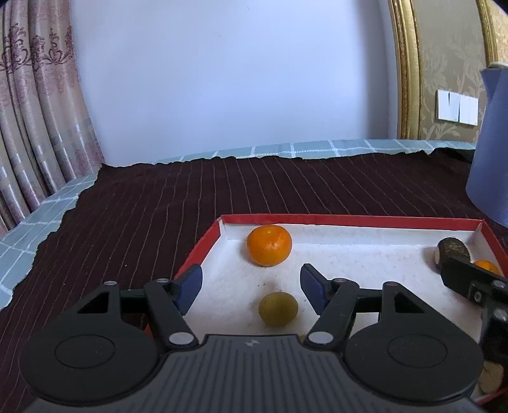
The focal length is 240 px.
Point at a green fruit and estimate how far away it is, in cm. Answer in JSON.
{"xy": [278, 309], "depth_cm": 16.7}
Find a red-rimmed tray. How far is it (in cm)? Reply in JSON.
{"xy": [349, 220], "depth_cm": 22.7}
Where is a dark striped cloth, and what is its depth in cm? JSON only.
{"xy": [159, 203], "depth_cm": 38.1}
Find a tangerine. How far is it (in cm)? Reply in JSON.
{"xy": [269, 245], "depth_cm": 21.9}
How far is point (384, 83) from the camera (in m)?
0.581
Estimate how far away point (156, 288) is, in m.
0.092
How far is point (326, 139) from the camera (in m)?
0.743
